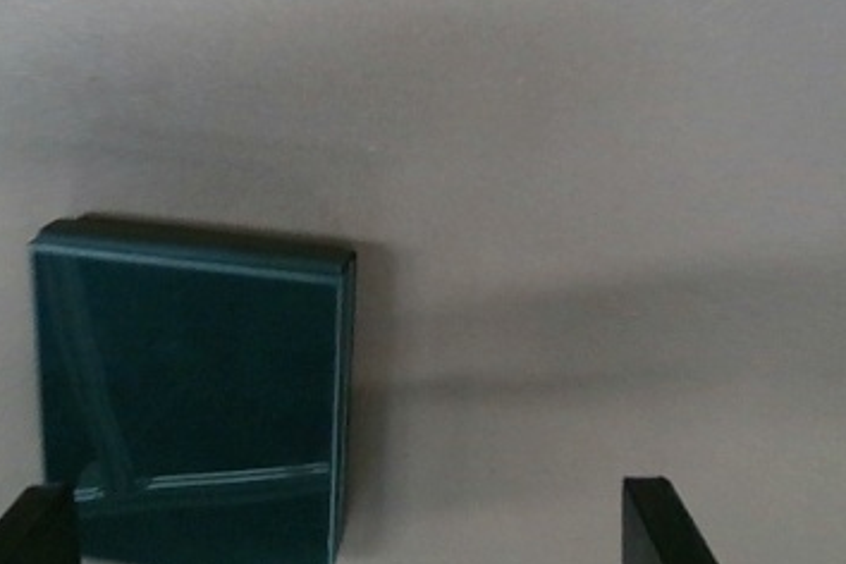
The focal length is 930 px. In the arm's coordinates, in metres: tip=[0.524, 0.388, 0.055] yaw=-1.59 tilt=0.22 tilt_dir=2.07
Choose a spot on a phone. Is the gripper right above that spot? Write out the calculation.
Phone: pixel (197, 405)
Where the gripper would land: (405, 371)
Gap right in the picture ≈ -0.043 m
Gap up in the picture ≈ -0.003 m
Picture right, in the arm's axes = (cos(yaw), sin(yaw)) = (cos(-1.59), sin(-1.59)) = (-0.019, -1.000)
Picture up, in the arm's axes = (-sin(yaw), cos(yaw)) = (1.000, -0.019)
Move = gap right · picture right + gap up · picture up = -0.043 · (-0.019, -1.000) + (-0.003) · (1.000, -0.019) = (-0.002, 0.043) m
New position = tip + move = (0.524, 0.388) + (-0.002, 0.043) = (0.522, 0.431) m
Distance to move = √((-0.002)² + 0.043²) = 0.043 m
Lined up (within 0.02 m)? 0.043 ≥ 0.02, so no
